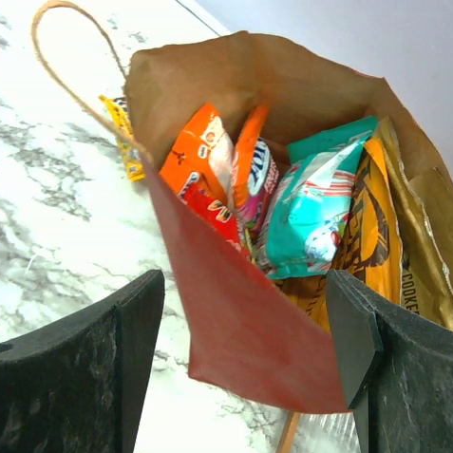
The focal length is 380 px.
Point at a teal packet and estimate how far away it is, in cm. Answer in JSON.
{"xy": [308, 216], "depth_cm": 32.8}
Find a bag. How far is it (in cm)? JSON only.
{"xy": [256, 347], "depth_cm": 29.2}
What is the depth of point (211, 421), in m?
0.430
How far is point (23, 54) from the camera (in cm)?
48.2
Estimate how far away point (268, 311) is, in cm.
24.9
